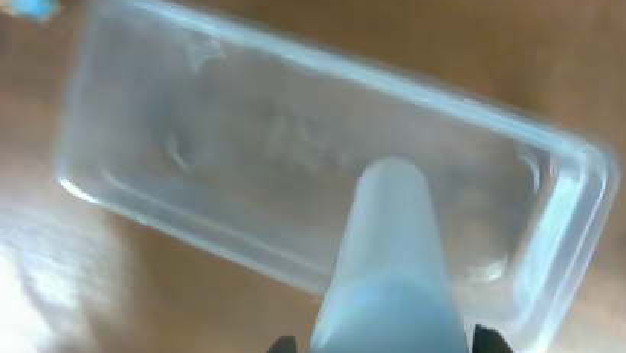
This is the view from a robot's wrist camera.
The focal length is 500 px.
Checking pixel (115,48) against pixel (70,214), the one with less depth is pixel (115,48).
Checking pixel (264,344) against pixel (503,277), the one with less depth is pixel (503,277).
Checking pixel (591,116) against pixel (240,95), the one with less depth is pixel (591,116).
